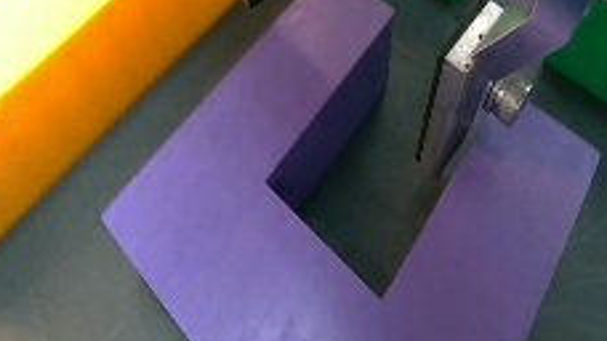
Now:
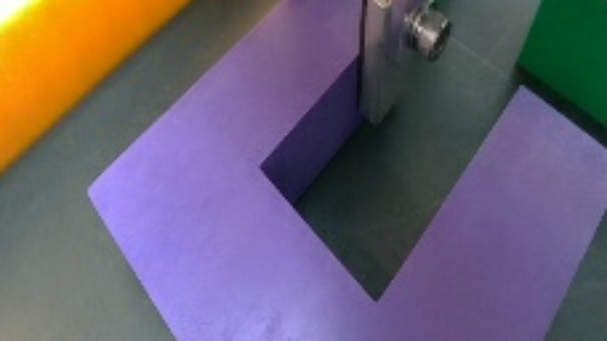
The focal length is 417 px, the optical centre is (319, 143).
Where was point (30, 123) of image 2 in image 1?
[82, 135]
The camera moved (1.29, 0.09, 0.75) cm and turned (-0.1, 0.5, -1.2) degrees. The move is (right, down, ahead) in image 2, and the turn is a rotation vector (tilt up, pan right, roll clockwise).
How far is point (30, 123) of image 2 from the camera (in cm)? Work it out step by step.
In image 1: (82, 135)
Lens distortion: small
Without the rotation = (82, 135) rotated by (0.1, -0.5, 1.2) degrees = (77, 129)
Shift in x = 77 - 30 = 47 px
Pixels from centre = 77 - 319 = -242 px
Depth = (focal length * move right - pixels from centre * move ahead) / shift = (417 * 1.29 - (-242) * 0.75) / 47 = (537.93 - (-181.5)) / 47 = 719.43 / 47 = 15.3 cm
